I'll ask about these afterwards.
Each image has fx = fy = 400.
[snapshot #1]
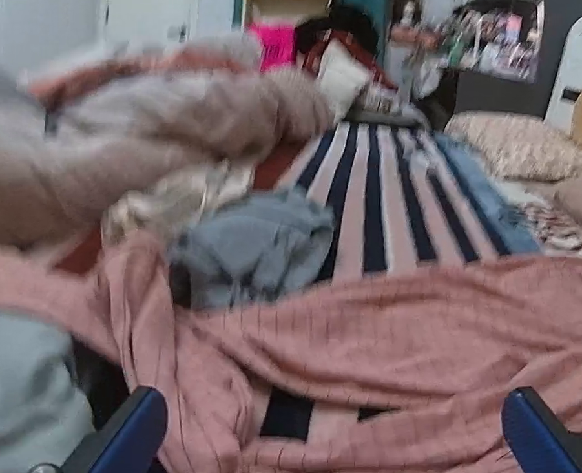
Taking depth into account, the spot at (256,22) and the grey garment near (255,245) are 280.0 centimeters apart.
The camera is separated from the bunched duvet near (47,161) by 47.2 centimeters.
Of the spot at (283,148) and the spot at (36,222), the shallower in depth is the spot at (36,222).
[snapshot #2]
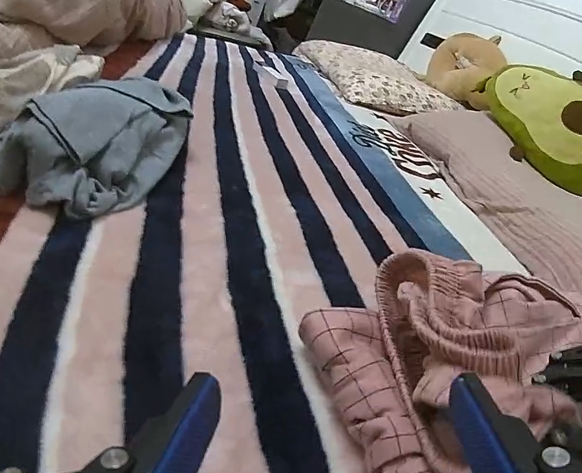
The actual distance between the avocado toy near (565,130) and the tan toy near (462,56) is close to 55.1 centimeters.
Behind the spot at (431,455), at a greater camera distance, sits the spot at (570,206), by 40.5 centimeters.
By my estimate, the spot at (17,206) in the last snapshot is 25.9 centimeters from the camera.
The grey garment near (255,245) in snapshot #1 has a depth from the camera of 41.8 centimeters.
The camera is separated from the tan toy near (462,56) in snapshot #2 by 108.3 centimeters.
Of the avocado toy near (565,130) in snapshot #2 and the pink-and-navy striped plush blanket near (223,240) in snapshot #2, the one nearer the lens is the pink-and-navy striped plush blanket.
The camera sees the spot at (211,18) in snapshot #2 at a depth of 176.1 centimeters.
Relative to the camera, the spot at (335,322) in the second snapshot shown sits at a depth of 22.4 centimeters.
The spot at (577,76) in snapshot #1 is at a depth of 112.6 centimeters.
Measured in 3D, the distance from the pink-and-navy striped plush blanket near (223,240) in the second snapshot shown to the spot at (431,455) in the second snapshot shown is 22.3 centimeters.
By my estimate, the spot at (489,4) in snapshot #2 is 111.0 centimeters from the camera.
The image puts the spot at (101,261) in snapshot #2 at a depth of 24.9 centimeters.
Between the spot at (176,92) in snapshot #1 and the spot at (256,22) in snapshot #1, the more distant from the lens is the spot at (256,22) in snapshot #1.
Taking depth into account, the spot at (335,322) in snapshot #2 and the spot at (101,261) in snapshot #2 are 16.1 centimeters apart.
